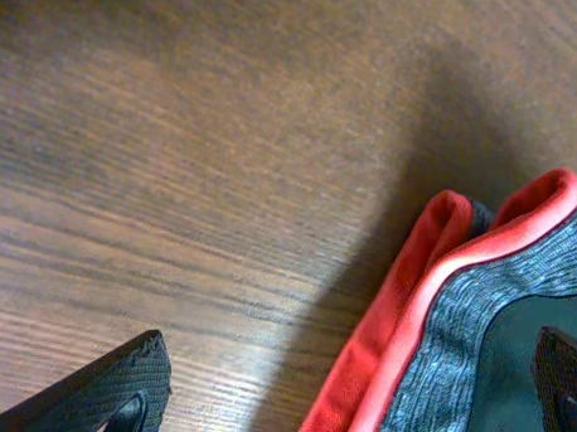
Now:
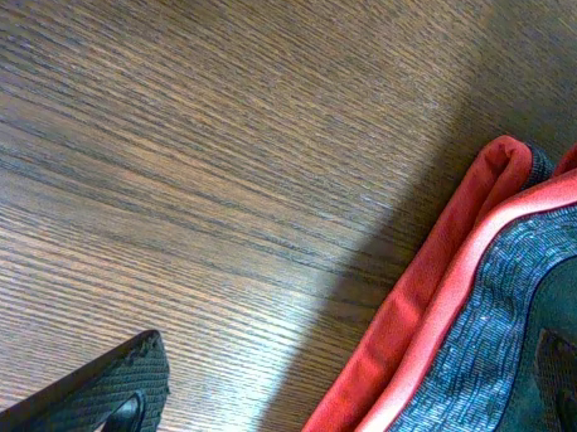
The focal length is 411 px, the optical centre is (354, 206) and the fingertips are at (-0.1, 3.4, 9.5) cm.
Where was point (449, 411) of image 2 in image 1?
out of view
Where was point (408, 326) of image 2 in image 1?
[366, 373]
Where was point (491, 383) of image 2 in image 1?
[446, 426]
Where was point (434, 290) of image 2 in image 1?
[388, 337]
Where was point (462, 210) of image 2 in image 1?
[412, 261]
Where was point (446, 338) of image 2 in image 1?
[399, 385]
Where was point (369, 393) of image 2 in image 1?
out of view
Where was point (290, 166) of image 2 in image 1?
[246, 228]
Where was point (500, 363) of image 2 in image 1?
[453, 406]
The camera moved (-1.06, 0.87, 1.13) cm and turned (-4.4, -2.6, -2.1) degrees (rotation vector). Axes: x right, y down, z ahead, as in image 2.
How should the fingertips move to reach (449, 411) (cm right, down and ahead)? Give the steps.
Same point in image 1: out of view, so can't triangulate
Estimated depth ≈ 13.6 cm
Right of the camera = (x − centre x) × depth ÷ focal length = (449 − 354) × 13.6 ÷ 411 = 3.1 cm
Down from the camera = (y − centre y) × depth ÷ focal length = (411 − 206) × 13.6 ÷ 411 = 6.8 cm
From the fingertips = (right, down, depth) − fingertips = (3.1, 6.8, 13.6) − (-0.1, 3.4, 9.5) = (3.2, 3.4, 4.1) cm
Between the fingers? no
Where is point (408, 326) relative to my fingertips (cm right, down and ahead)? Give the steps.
Same point in image 1: (366, 373)
Lens distortion: small
Without the rotation = (366, 373) rotated by (4.4, 2.6, 2.1) degrees = (379, 338)
Disparity in x = 379 − 408 = -29 px
Pixels from centre = 379 − 354 = 25 px
Depth = (focal length × move right − pixels from centre × move ahead) ÷ disparity = (411 × (-1.06) − 25 × 1.13) ÷ (-29) = (-435.66 − 28.25) ÷ (-29) = -463.91 ÷ (-29) = 16.0 cm
Right of the camera = (x − centre x) × depth ÷ focal length = (408 − 354) × 16.0 ÷ 411 = 2.1 cm
Down from the camera = (y − centre y) × depth ÷ focal length = (326 − 206) × 16.0 ÷ 411 = 4.7 cm
From the fingertips = (right, down, depth) − fingertips = (2.1, 4.7, 16.0) − (-0.1, 3.4, 9.5) = (2.2, 1.3, 6.5) cm
Between the fingers? no
